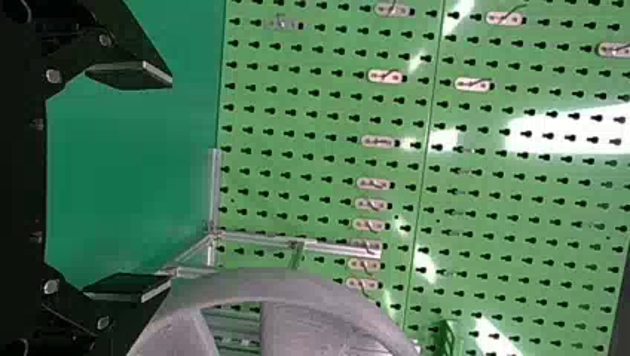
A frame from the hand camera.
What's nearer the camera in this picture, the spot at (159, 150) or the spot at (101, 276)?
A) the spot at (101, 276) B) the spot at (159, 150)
A) the spot at (101, 276)
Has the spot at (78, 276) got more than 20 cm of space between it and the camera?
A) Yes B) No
A) Yes
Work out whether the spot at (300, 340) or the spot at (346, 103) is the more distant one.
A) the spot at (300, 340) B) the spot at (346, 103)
B) the spot at (346, 103)
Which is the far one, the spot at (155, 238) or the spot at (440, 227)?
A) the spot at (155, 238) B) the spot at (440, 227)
B) the spot at (440, 227)
